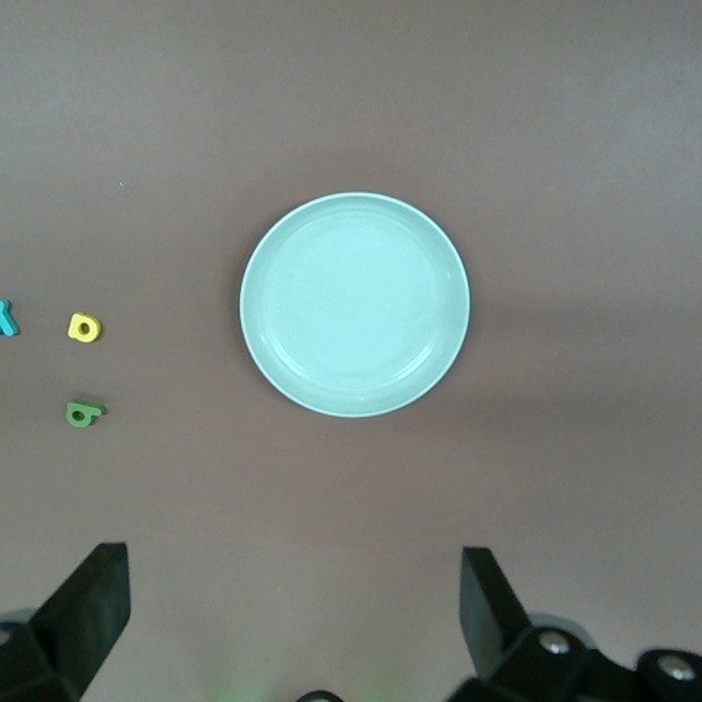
Would a 100 millimetres slot accommodate the green plate widthwise? Return a boolean.
Answer: False
